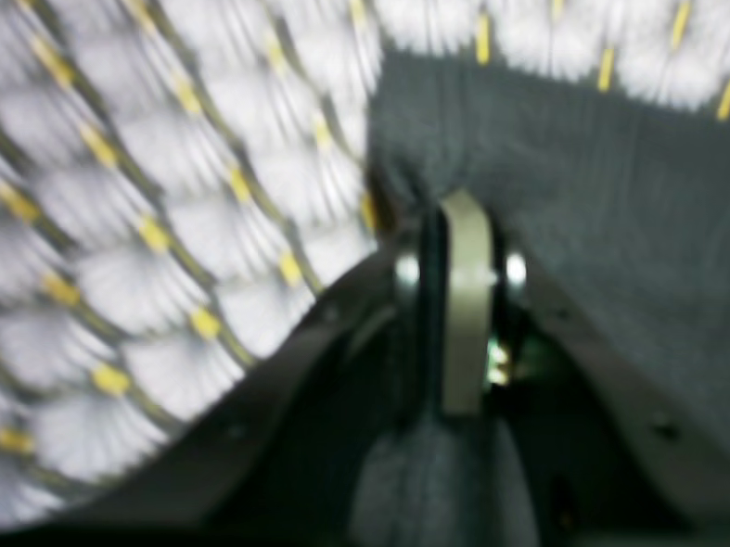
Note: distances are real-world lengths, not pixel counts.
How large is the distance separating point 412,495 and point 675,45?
15.5 centimetres

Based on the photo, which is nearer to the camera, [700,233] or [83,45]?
[700,233]

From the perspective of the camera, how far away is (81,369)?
153 millimetres

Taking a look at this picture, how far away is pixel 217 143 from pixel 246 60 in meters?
0.027

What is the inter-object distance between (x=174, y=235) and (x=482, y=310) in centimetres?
9.8

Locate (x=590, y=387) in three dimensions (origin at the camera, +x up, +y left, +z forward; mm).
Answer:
(-15, -30, 64)

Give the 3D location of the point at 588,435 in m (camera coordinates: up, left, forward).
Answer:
(-0.022, -0.030, 0.065)

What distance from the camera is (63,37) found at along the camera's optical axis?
0.539 feet

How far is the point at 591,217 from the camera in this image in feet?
0.451

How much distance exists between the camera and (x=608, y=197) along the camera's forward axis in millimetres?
138

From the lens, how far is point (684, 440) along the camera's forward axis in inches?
2.19

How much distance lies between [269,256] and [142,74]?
0.219 ft

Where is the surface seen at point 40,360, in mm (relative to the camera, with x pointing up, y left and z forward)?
(-24, 88, 155)

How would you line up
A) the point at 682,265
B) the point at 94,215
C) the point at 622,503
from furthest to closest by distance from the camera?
the point at 94,215
the point at 682,265
the point at 622,503

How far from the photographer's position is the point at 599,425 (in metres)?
0.061

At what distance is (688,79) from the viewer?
0.462ft

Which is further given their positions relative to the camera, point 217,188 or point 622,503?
point 217,188

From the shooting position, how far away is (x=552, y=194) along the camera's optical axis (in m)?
0.139

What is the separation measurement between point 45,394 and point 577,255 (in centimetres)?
15.3

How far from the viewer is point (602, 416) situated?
60mm

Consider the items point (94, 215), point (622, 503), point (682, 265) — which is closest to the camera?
point (622, 503)

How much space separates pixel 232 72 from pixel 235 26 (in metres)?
0.015

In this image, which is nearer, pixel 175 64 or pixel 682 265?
pixel 682 265
